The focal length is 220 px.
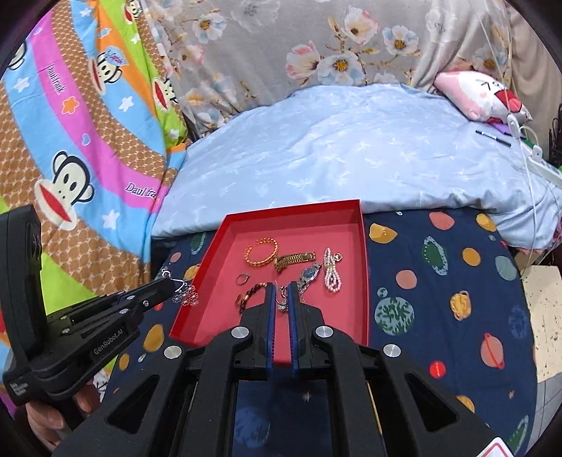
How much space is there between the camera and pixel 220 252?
1.207 ft

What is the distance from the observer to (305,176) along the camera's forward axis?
1.418 ft

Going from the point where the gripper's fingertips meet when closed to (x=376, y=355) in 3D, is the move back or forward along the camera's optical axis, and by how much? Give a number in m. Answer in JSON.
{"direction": "back", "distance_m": 0.063}

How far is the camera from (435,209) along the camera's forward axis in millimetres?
307

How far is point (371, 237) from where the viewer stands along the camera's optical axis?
319mm

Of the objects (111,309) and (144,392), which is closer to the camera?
(144,392)

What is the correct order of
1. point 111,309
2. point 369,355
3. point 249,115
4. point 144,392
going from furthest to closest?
point 249,115 > point 111,309 > point 369,355 > point 144,392

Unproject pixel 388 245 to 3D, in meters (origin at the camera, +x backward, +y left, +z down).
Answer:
(-0.298, -0.158, 0.013)

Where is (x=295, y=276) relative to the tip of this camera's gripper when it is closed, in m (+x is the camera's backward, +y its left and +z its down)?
(-0.186, -0.018, 0.021)

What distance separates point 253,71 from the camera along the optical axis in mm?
804

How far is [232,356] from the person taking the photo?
0.210 feet

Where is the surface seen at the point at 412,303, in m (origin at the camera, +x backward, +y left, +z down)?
(-0.228, -0.161, 0.082)

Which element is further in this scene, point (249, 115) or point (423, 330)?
point (249, 115)

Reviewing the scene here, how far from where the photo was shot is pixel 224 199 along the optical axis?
0.462 meters

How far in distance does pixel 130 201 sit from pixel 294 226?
19.31 inches

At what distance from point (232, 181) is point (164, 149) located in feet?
1.254

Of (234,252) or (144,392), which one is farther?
(234,252)

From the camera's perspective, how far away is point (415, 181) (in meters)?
0.333

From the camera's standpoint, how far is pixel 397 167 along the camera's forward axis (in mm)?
377

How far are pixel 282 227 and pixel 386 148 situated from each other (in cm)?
31.7

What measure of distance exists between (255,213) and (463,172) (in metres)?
0.428

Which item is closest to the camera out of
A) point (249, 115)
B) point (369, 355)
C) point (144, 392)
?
point (144, 392)

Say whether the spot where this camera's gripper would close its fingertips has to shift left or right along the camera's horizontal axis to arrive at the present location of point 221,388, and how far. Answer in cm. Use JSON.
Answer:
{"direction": "left", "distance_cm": 1.8}

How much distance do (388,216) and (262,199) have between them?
237 mm

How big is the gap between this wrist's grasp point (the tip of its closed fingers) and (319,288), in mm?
169

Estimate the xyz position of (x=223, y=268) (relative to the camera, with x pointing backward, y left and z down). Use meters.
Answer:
(-0.367, 0.103, 0.055)

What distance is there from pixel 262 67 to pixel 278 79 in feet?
0.329
